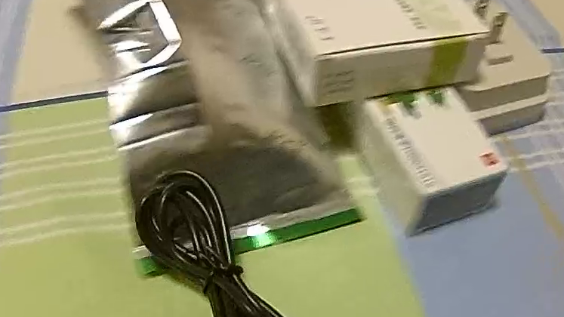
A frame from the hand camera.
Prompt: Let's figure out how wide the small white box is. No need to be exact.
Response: 47 mm

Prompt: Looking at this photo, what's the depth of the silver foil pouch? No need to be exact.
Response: 186 mm

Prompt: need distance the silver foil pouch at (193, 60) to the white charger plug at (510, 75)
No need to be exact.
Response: 131 mm

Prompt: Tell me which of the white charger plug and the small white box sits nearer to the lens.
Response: the small white box

